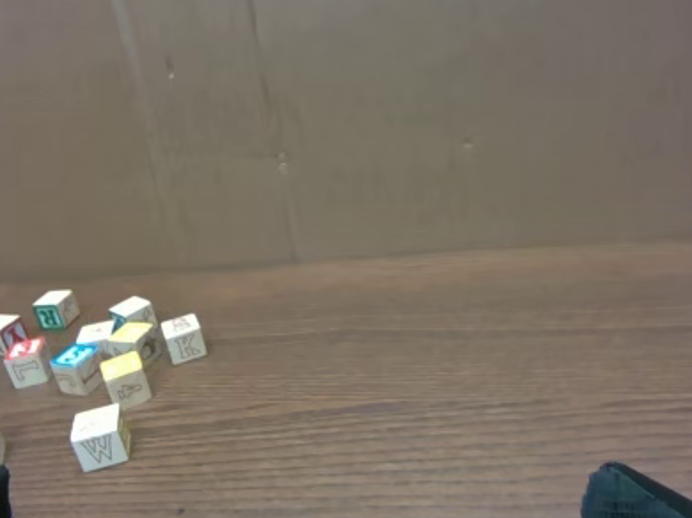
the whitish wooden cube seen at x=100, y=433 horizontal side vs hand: left
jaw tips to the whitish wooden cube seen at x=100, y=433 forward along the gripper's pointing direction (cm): 23.1
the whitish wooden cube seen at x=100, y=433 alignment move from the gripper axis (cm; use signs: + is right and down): -14.1, 17.9
